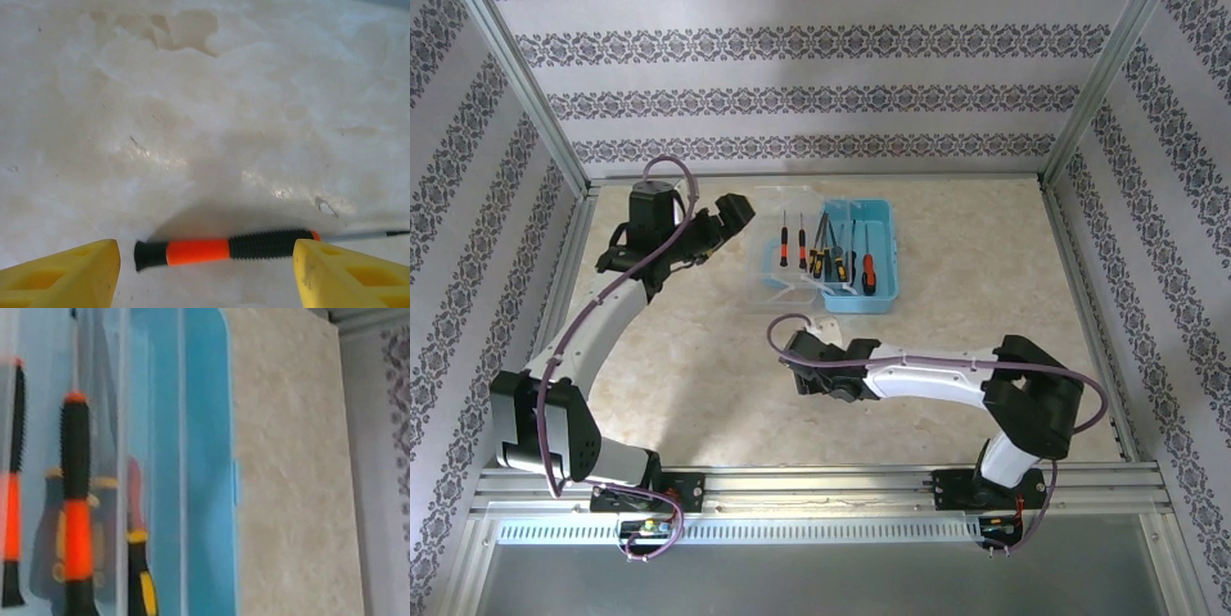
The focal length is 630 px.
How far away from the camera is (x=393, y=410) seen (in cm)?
86.0

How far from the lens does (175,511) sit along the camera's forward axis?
466 mm

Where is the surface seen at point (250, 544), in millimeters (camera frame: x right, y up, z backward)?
(41, -75, -596)

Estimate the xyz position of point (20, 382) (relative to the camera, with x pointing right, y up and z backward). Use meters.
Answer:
(-0.073, 0.031, -0.241)

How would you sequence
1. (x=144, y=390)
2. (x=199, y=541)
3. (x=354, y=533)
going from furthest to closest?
(x=354, y=533), (x=144, y=390), (x=199, y=541)

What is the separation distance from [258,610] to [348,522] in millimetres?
241

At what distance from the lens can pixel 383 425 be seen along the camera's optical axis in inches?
34.03

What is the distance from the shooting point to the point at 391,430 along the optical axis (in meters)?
0.856

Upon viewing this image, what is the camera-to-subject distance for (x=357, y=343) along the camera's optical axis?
89.8 cm

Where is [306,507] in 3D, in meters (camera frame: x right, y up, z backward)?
(0.108, -0.048, -0.699)

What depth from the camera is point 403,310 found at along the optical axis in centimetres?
84.9

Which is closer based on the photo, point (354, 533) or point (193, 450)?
point (193, 450)

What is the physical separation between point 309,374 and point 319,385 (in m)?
0.025

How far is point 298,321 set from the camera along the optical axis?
2.479 ft

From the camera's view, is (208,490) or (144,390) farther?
(144,390)

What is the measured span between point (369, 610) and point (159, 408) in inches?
19.04

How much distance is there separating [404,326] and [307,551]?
36.4 centimetres

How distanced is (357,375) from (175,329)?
0.472 m

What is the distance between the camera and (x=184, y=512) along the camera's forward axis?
1.513 ft

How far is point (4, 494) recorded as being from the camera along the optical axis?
0.227 meters

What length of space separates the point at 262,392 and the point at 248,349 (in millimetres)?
46

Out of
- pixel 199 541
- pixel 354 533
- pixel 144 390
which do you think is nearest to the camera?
pixel 199 541
